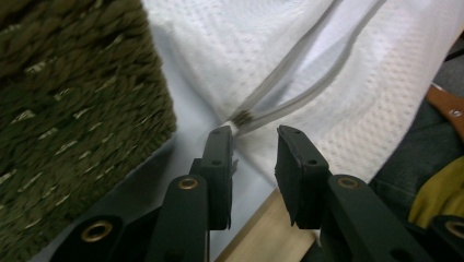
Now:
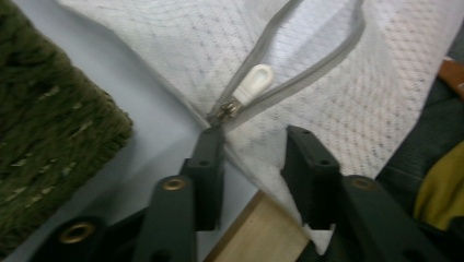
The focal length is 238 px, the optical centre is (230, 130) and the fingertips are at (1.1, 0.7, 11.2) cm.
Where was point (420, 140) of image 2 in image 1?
[414, 160]
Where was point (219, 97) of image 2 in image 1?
[240, 105]
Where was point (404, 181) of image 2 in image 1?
[399, 197]
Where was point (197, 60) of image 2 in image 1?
[230, 72]
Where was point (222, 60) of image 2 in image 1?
[249, 74]
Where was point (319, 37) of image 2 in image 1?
[323, 59]
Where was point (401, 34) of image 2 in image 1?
[394, 59]
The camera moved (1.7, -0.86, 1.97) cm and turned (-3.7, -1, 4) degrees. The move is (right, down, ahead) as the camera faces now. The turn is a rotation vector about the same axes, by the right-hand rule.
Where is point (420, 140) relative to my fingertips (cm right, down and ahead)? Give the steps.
Same point in image 1: (414, 160)
Lens distortion: small
Without the rotation = (414, 160) rotated by (3.7, 1, -4) degrees = (421, 132)
Disparity in y = 132 − 140 = -8 px, too small to triangulate
Estimated depth ≈ 22.3 cm
Right of the camera ≈ 18.0 cm
Down from the camera ≈ 0.9 cm
From the fingertips = (right, down, depth) − fingertips = (18.0, 0.9, 22.3) − (1.1, 0.7, 11.2) = (16.9, 0.2, 11.1) cm
Between the fingers? no
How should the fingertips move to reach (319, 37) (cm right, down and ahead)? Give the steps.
Same point in image 1: (323, 59)
Lens distortion: small
Without the rotation = (323, 59) rotated by (3.7, 1, -4) degrees = (324, 35)
Disparity in x = 324 − 319 = 5 px, too small to triangulate
Estimated depth ≈ 14.6 cm
Right of the camera = (x − centre x) × depth ÷ focal length = (319 − 230) × 14.6 ÷ 238 = 5.5 cm
Down from the camera = (y − centre y) × depth ÷ focal length = (37 − 130) × 14.6 ÷ 238 = -5.7 cm
From the fingertips = (right, down, depth) − fingertips = (5.5, -5.7, 14.6) − (1.1, 0.7, 11.2) = (4.4, -6.4, 3.4) cm
Between the fingers? no
